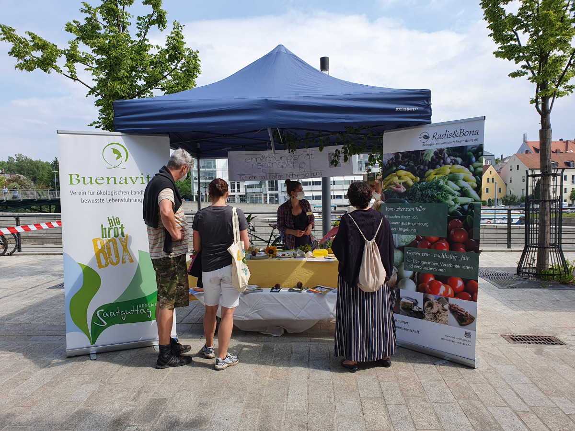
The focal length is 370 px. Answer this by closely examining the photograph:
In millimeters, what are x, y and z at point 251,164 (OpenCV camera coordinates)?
(-578, -819, 5996)

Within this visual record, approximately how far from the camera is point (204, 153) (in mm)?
6363

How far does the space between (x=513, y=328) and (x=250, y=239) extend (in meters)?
5.15

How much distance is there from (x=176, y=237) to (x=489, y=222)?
16224 millimetres

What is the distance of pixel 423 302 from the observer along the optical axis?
3516 millimetres

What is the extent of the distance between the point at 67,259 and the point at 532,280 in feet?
23.6

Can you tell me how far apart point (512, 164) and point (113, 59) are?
266 ft

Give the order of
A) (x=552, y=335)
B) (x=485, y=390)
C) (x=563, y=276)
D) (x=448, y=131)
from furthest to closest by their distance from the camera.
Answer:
(x=563, y=276), (x=552, y=335), (x=448, y=131), (x=485, y=390)

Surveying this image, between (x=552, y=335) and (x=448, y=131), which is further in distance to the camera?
(x=552, y=335)

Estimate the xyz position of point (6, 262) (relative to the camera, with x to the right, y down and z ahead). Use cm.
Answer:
(-695, 117, 915)

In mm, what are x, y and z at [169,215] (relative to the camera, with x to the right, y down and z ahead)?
(-969, -2, 3037)

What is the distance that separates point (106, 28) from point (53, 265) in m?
5.68

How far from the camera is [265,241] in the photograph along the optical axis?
9164 millimetres

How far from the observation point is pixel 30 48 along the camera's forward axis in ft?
24.8

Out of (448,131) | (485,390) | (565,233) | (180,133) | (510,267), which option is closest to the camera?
(485,390)

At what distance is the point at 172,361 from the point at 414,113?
3175mm

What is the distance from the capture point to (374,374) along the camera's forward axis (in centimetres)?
314

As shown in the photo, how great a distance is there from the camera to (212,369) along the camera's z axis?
3.24 m

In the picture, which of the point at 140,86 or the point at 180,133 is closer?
the point at 180,133

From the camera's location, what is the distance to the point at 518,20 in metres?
6.38

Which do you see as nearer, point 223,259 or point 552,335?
point 223,259

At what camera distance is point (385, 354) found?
3.21 meters

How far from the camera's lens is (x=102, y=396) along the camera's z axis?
2799 millimetres
